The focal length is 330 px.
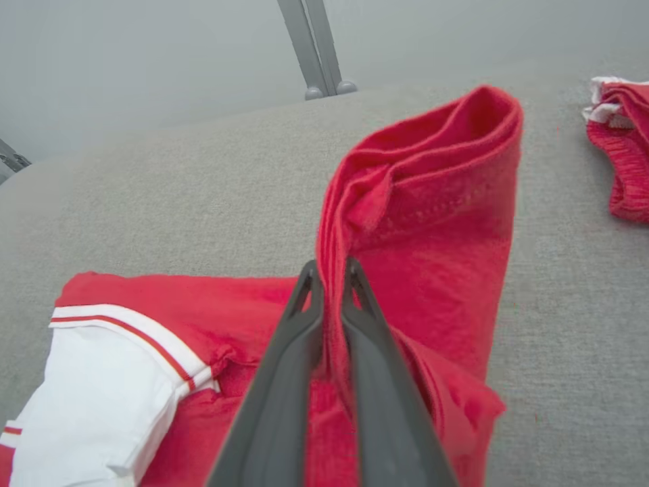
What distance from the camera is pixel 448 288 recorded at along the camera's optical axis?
0.138m

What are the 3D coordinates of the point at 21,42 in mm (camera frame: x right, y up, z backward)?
(-672, 446, -687)

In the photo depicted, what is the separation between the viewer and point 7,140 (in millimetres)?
959

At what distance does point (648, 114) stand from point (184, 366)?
0.316 meters

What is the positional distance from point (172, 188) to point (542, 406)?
0.351 meters

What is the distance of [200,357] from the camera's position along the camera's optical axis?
0.656 ft

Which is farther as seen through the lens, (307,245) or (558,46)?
(558,46)

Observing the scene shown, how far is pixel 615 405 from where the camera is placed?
0.154 meters

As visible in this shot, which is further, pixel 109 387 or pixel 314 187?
pixel 314 187

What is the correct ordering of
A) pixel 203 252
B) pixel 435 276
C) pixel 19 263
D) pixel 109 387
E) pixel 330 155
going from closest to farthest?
pixel 435 276, pixel 109 387, pixel 203 252, pixel 330 155, pixel 19 263

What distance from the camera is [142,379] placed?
0.664 ft

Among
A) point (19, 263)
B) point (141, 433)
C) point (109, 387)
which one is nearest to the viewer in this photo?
point (141, 433)

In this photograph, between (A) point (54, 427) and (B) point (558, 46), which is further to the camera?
(B) point (558, 46)

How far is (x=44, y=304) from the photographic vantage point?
0.294 metres

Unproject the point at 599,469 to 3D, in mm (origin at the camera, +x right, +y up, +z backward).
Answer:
(122, -100, -144)

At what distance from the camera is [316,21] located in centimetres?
58.4

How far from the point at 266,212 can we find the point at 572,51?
616mm

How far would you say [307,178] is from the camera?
296mm

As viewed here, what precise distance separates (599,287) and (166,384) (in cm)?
25.4

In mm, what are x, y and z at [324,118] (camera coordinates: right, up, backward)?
(0, 134, -357)

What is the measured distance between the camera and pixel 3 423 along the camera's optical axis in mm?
239

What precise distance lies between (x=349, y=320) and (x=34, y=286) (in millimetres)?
374

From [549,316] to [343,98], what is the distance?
305 mm
